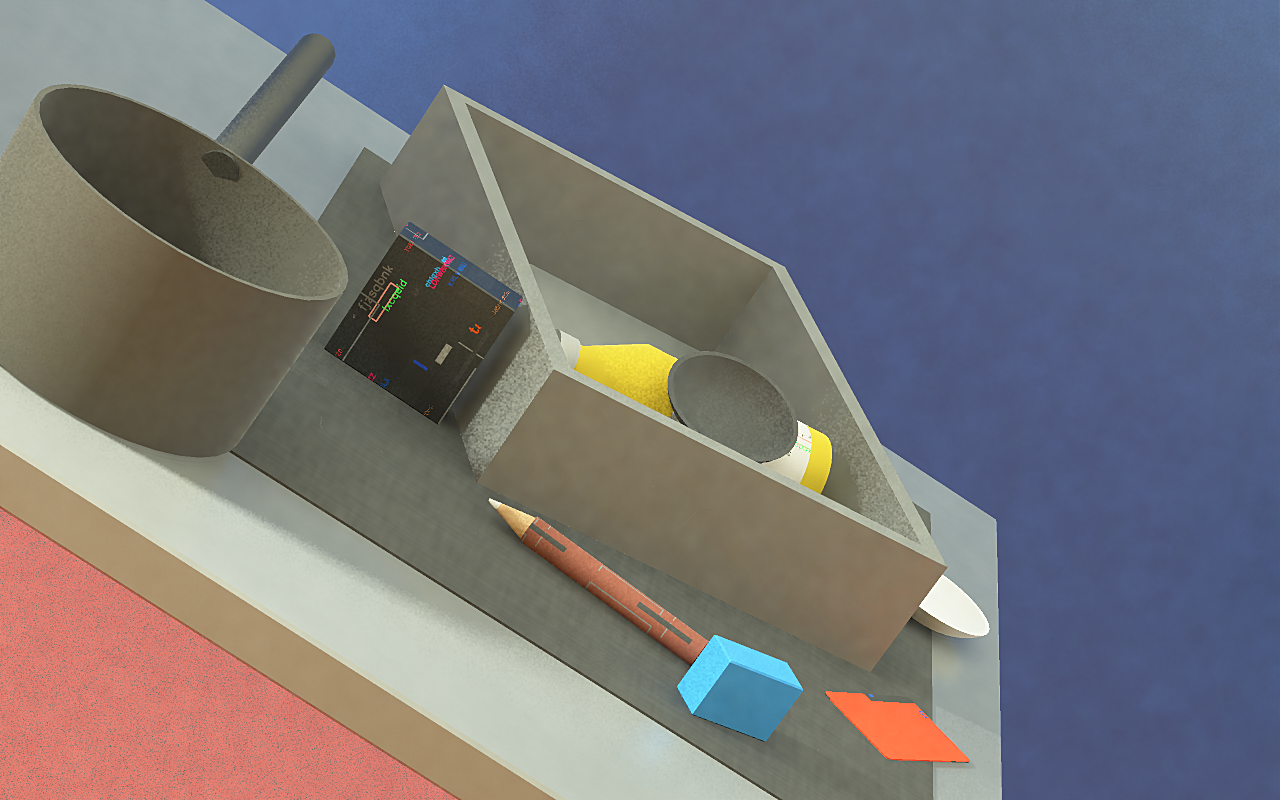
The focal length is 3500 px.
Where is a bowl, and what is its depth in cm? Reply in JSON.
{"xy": [732, 405], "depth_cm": 196.8}
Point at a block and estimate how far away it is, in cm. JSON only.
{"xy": [739, 688], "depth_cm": 173.0}
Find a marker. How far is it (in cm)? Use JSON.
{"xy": [604, 584], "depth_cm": 177.9}
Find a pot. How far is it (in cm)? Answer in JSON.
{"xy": [141, 297], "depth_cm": 157.9}
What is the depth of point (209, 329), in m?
1.593
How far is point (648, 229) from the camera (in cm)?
219.0
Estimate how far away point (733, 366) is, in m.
1.975
